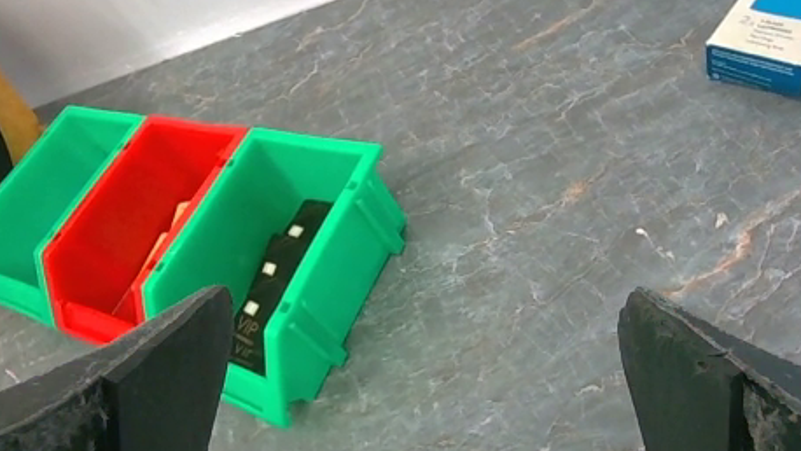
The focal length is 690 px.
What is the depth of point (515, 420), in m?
0.391
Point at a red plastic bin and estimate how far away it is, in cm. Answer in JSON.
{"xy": [104, 252], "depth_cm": 54.4}
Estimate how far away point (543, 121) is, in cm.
51.7
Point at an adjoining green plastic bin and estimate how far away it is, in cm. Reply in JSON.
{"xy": [9, 231], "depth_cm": 59.5}
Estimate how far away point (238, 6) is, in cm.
76.4
